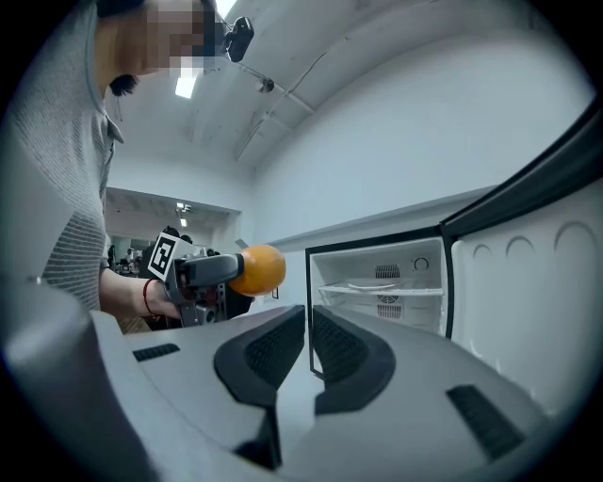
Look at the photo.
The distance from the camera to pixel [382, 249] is 0.33 metres.
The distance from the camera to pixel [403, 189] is 0.79 metres.
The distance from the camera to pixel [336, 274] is 0.54 metres.
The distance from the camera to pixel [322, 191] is 1.33 metres.
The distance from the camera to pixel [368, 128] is 0.98 metres.
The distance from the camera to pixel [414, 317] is 0.37 metres.
